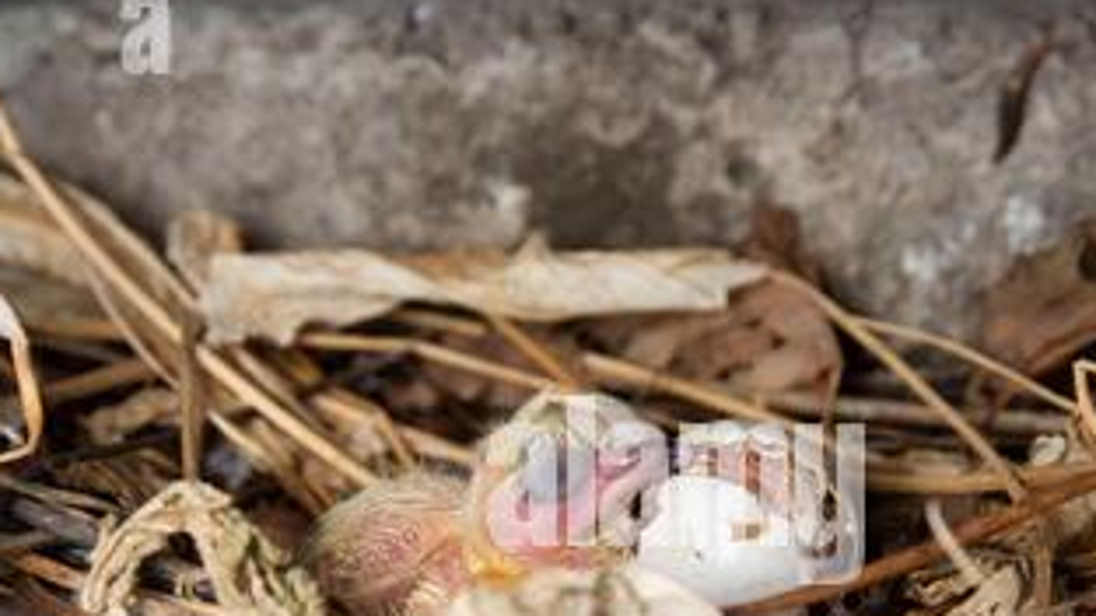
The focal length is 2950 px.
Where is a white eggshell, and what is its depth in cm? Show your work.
Location: (719, 540)
Edge pixels: (646, 502), (810, 579)
Apparent size = √((810 − 646)² + (579 − 502)²) = 181 px
True size ≈ 2.4 cm
Depth = focal length × true size ÷ apparent size = 2950 × 2.4 ÷ 181 = 39.1 cm
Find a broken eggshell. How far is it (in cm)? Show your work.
Location: (744, 519)
Edge pixels: (646, 495), (845, 547)
Apparent size = √((845 − 646)² + (547 − 495)²) = 206 px
True size ≈ 2.8 cm
Depth = focal length × true size ÷ apparent size = 2950 × 2.8 ÷ 206 = 40.1 cm
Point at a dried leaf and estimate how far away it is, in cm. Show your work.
Location: (460, 285)
Edge pixels: (201, 292), (761, 271)
Apparent size = √((761 − 201)² + (292 − 271)²) = 560 px
True size ≈ 8.8 cm
Depth = focal length × true size ÷ apparent size = 2950 × 8.8 ÷ 560 = 46.4 cm
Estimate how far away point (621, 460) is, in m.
0.40
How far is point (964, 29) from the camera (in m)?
0.46
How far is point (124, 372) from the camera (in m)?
0.46
